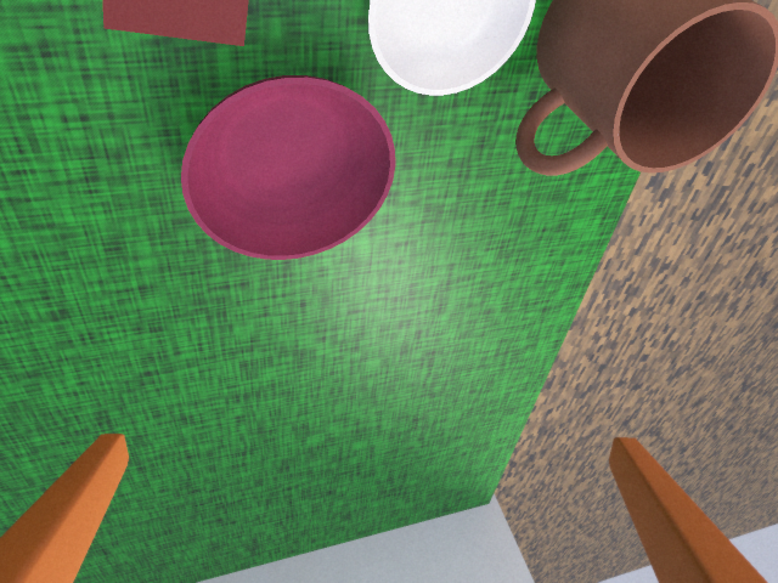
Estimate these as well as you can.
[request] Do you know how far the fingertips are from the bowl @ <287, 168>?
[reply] 23.0cm.
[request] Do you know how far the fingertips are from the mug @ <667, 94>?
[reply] 30.0cm.
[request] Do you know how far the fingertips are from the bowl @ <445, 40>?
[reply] 24.0cm.
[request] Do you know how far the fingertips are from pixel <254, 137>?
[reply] 22.3cm.
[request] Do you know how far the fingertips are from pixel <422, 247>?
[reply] 28.9cm.
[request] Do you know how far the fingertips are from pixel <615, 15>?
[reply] 24.2cm.
